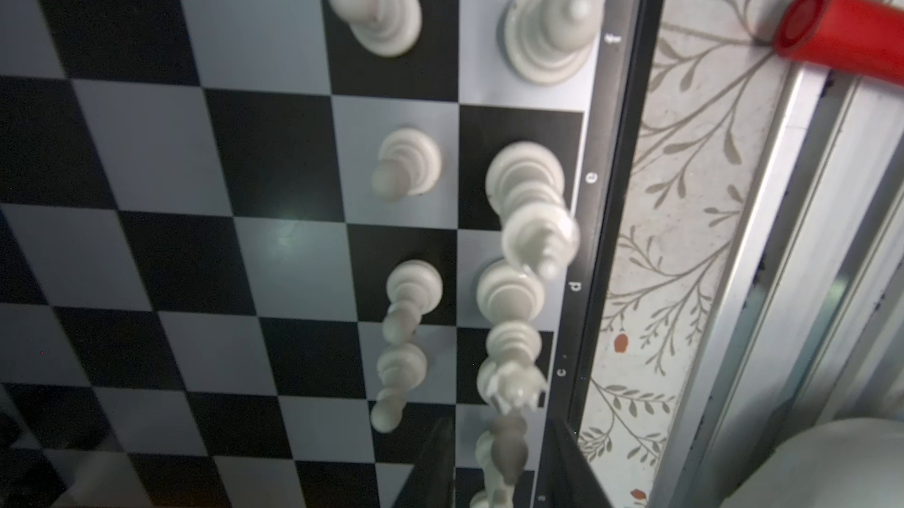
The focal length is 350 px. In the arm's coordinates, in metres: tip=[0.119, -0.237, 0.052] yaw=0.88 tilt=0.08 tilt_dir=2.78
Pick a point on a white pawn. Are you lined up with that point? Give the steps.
White pawn: pixel (361, 4)
Where the gripper would land: (497, 367)
Gap right in the image: about -0.023 m
Gap up in the image: about 0.095 m
Image right, in the arm's axes = (cos(yaw), sin(yaw)) = (cos(0.88), sin(0.88)) = (0.637, 0.771)
Image up, in the arm's axes = (-sin(yaw), cos(yaw)) = (-0.771, 0.637)
Move = gap right * image right + gap up * image up = -0.023 * (0.637, 0.771) + 0.095 * (-0.771, 0.637) = (-0.088, 0.043) m
Goal = tip + move = (0.119, -0.237) + (-0.088, 0.043) = (0.031, -0.194) m
Length of the move = sqrt((-0.088)^2 + 0.043^2) = 0.098 m
Lined up (within 0.02 m)? 0.098 >= 0.02, so no
